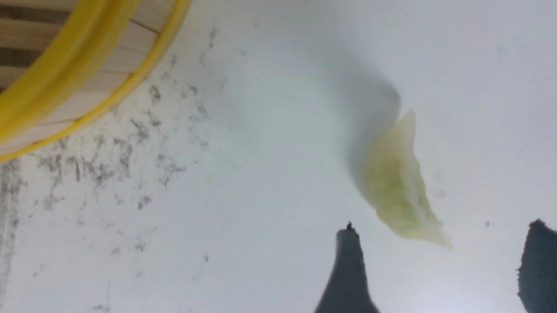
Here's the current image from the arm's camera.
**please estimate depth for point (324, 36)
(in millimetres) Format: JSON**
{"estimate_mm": 166}

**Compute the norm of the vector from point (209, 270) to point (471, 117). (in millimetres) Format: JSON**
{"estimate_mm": 136}

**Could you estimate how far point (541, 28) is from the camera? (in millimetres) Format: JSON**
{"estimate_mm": 170}

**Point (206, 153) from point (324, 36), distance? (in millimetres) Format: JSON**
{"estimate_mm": 71}

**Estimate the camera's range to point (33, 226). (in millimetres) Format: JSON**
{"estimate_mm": 173}

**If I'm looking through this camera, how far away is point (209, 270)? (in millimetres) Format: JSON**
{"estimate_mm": 180}

